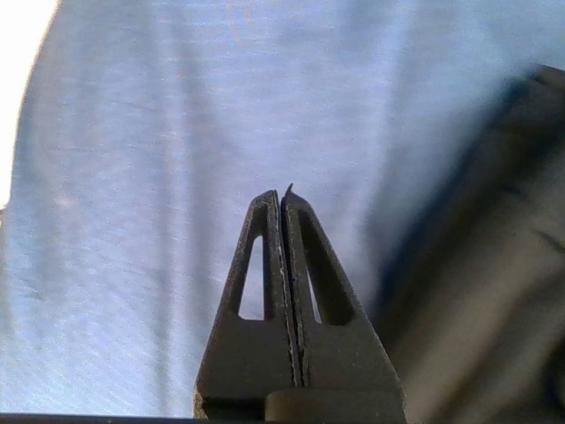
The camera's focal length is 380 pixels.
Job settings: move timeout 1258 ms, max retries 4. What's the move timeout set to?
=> 1258 ms
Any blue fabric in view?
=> Yes, blue fabric is visible.
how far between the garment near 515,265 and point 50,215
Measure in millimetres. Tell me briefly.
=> 240 mm or so.
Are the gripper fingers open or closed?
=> The fingers are closed, with the tips together.
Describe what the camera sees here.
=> A black two-fingered gripper points over light blue fabric, with a blurry dark cloth-like item on the right.
